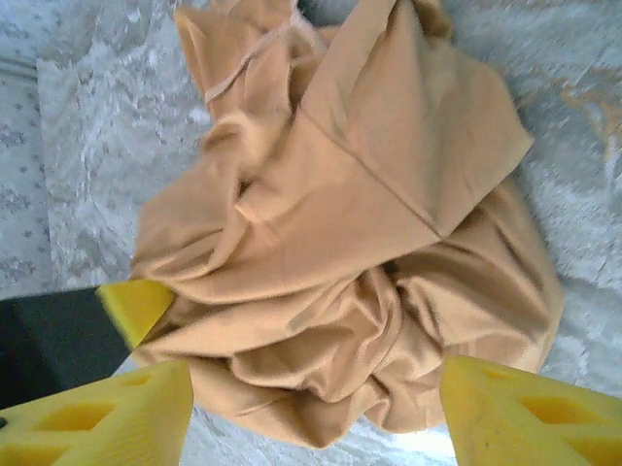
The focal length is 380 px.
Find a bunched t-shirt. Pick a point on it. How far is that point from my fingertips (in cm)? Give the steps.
Where the fingertips would meet: pixel (316, 377), depth ≈ 9.3 cm
Bunched t-shirt: pixel (340, 243), depth ≈ 16.5 cm
Forward = object depth − fingertip depth = 16.5 − 9.3 = 7.2 cm
Right of the fingertips ≈ 1.1 cm
Down from the fingertips ≈ -3.1 cm
Distance = √(forward² + right² + down²) = √(7.2² + 1.1² + (-3.1)²) = 7.9 cm
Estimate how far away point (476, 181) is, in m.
0.16
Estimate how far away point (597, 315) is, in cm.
15.9
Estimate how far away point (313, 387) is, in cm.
20.3
